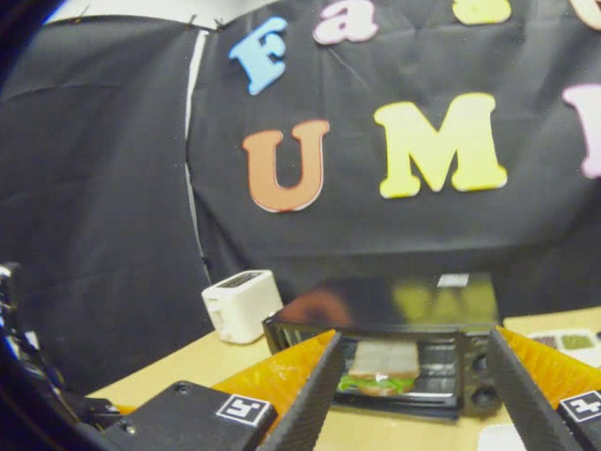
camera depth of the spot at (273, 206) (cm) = 100.4
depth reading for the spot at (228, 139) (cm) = 108.4
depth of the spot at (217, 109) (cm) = 110.3
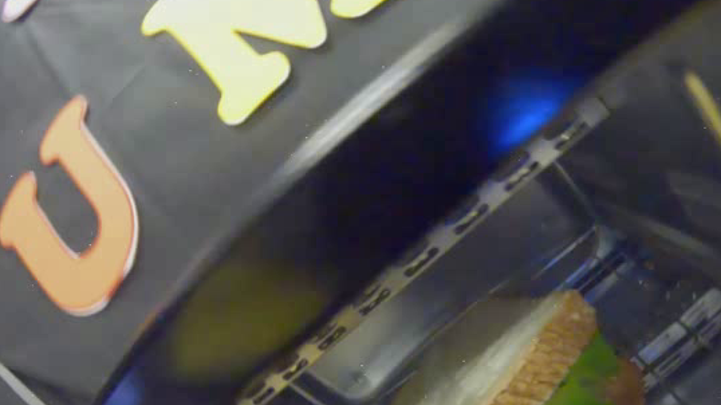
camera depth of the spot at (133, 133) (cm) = 55.2
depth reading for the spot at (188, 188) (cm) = 55.5
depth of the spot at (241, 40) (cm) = 54.8
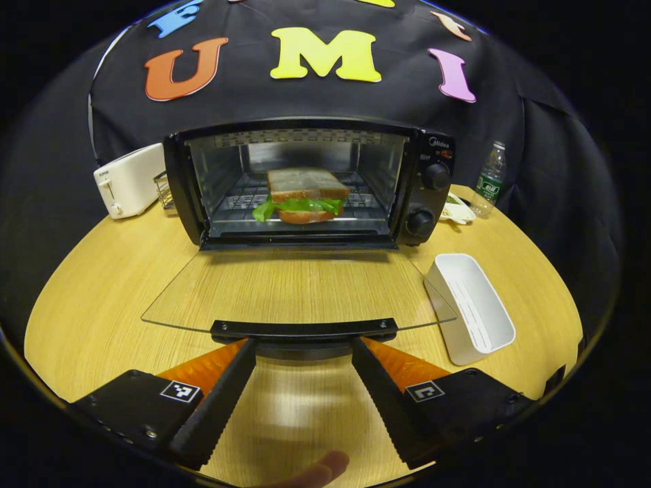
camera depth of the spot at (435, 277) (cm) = 22.2
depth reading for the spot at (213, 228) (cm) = 26.8
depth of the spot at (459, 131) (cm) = 55.6
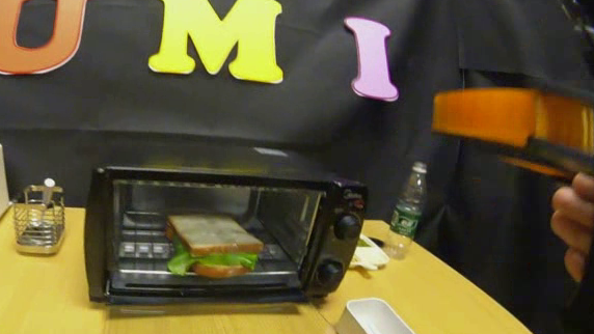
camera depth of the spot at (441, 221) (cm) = 112.8
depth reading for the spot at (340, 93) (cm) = 92.2
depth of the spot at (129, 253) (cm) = 36.6
